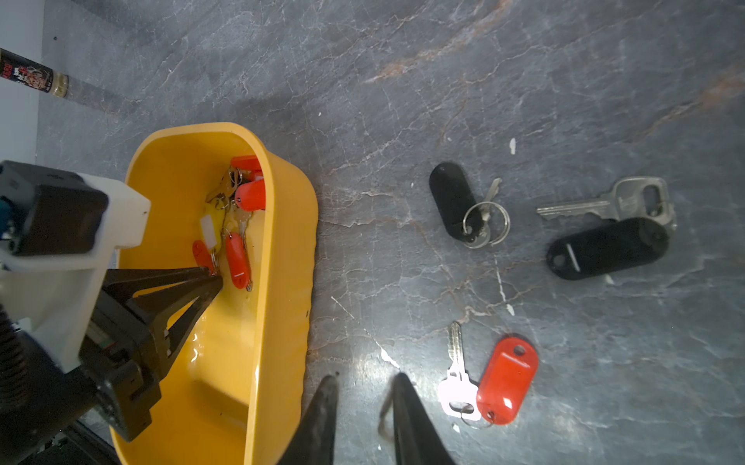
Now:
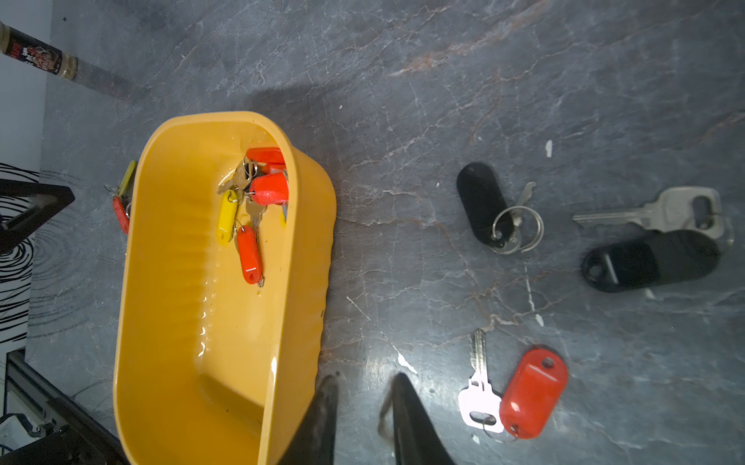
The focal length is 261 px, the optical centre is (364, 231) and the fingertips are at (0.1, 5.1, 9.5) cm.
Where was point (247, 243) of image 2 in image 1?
[234, 249]
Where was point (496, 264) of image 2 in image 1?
[469, 258]
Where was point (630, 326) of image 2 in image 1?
[593, 311]
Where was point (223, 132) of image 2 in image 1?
[206, 142]
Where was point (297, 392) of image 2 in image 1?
[284, 390]
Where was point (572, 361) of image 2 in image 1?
[541, 347]
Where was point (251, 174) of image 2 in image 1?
[237, 181]
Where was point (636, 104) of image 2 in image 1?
[589, 101]
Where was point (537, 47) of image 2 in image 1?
[499, 51]
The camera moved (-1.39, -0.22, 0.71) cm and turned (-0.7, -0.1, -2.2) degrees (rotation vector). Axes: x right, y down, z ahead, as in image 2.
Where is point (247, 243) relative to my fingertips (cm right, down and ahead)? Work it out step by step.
In image 1: (234, 249)
Lens distortion: small, but non-square pixels can throw off triangulation
Estimated depth ≈ 22.8 cm
Right of the camera = (x − centre x) × depth ÷ focal length = (247 − 364) × 22.8 ÷ 261 = -10.2 cm
Down from the camera = (y − centre y) × depth ÷ focal length = (243 − 231) × 22.8 ÷ 261 = 1.0 cm
Offset = (right, down, depth) − fingertips = (-10.2, 1.0, 22.8) − (0.1, 5.1, 9.5) = (-10.3, -4.1, 13.3) cm
Is that point where the fingertips would close? no
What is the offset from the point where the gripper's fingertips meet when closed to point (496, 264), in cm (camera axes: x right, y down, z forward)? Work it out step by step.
In image 1: (469, 258)
Lens distortion: small
With the camera's turn undone = (469, 258) rotated by (0.7, 0.1, 2.2) degrees = (468, 259)
Disparity in x = 468 − 496 = -28 px
Pixels from centre = 468 − 364 = 104 px
Depth = (focal length × move right − pixels from centre × move ahead) ÷ disparity = (261 × (-1.39) − 104 × 0.71) ÷ (-28) = (-362.79 − 73.84) ÷ (-28) = -436.63 ÷ (-28) = 15.6 cm
Right of the camera ≈ 7.9 cm
Down from the camera ≈ 1.8 cm
Offset = (right, down, depth) − fingertips = (7.9, 1.8, 15.6) − (0.1, 5.1, 9.5) = (7.8, -3.3, 6.1) cm
Is that point where the fingertips would close? no
